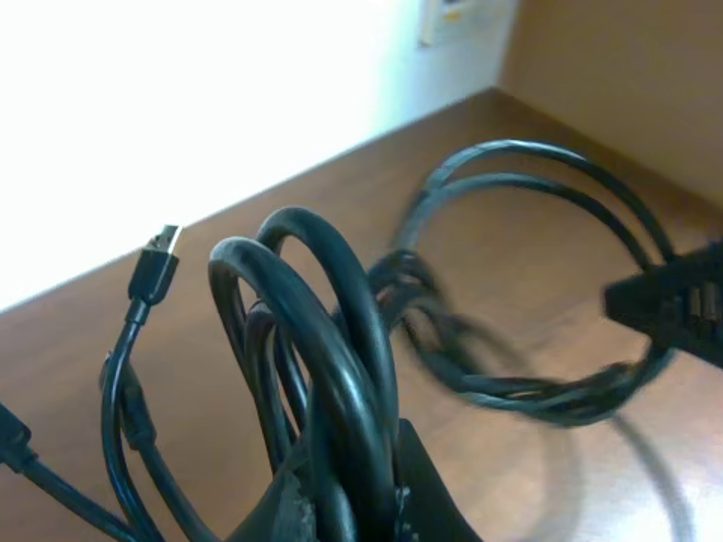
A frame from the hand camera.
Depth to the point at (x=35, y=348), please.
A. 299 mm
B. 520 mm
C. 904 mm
B
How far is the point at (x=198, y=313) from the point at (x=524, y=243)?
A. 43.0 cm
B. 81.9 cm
A
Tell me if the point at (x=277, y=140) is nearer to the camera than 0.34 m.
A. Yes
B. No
B
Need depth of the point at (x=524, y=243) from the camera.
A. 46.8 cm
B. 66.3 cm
B
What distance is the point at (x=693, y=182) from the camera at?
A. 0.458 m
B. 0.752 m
B
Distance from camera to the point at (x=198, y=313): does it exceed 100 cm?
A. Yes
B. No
B
